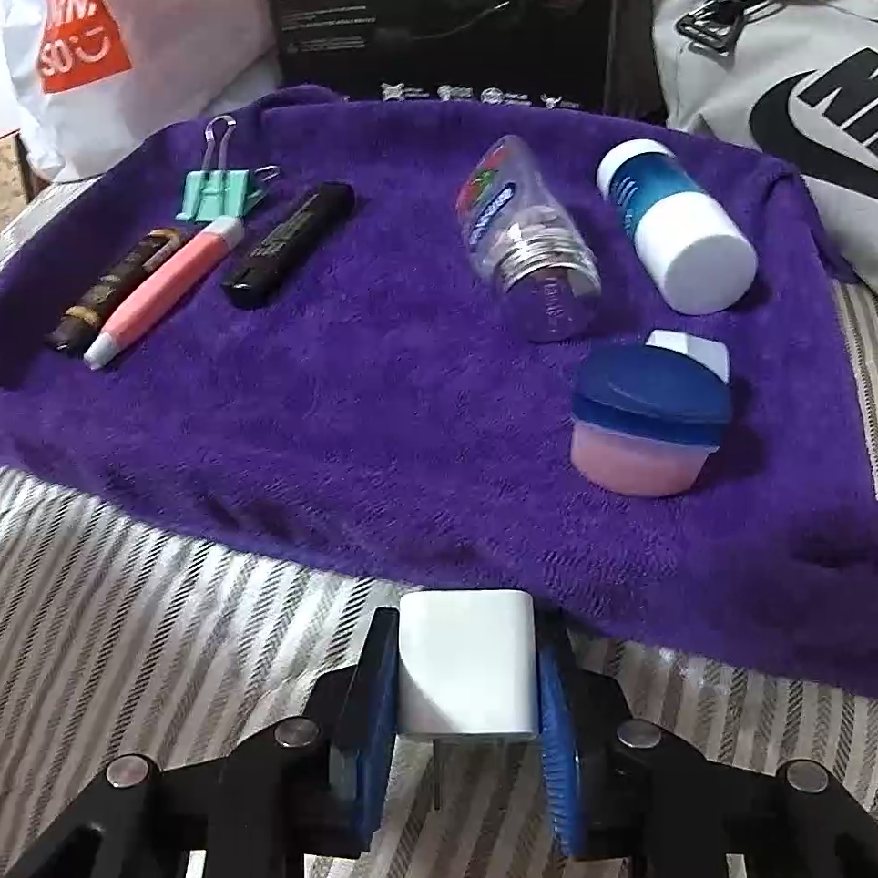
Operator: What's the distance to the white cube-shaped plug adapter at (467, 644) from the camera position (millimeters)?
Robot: 101
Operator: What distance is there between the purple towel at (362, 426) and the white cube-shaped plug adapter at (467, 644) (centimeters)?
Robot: 7.8
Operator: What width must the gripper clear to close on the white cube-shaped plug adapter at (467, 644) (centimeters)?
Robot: 2.5
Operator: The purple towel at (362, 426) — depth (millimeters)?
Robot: 157
